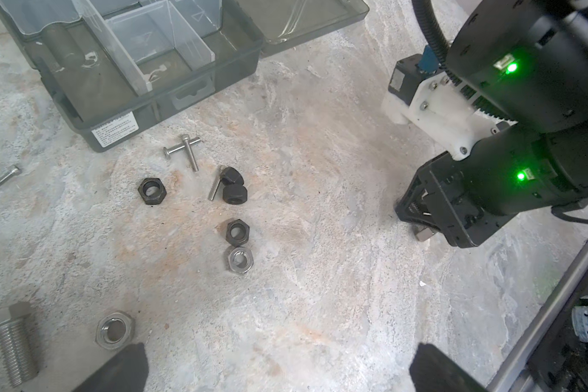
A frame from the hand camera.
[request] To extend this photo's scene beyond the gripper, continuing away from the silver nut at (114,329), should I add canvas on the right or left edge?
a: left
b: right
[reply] b: right
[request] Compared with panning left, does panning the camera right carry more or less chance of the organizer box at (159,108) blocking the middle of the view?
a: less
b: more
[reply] a: less
